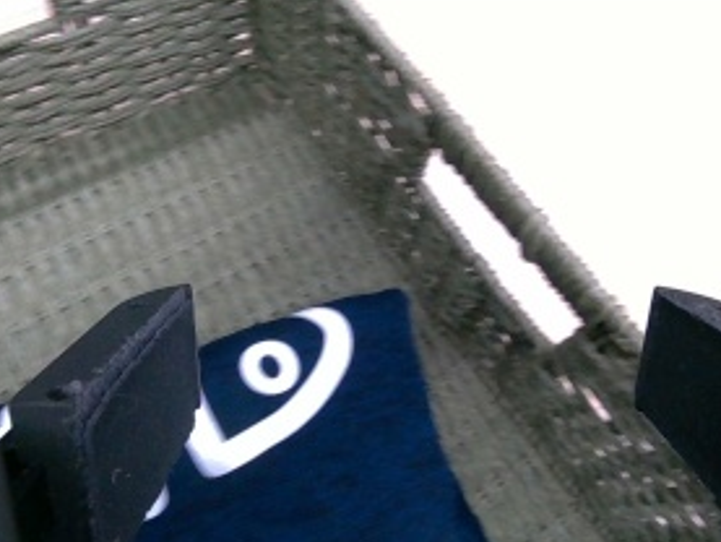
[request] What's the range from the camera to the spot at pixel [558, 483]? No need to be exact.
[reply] 25 centimeters
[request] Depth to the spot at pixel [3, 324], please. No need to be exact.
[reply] 26 centimeters
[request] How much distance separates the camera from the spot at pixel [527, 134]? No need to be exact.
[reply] 33 centimeters
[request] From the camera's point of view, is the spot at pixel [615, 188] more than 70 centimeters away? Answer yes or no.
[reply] No
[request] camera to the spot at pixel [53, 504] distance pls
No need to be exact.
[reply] 7 centimeters
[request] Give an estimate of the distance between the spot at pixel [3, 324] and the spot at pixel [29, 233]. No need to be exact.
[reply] 5 centimeters
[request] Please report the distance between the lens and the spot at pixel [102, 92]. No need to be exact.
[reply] 29 centimeters
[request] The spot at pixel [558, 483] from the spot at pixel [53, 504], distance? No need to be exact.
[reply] 23 centimeters
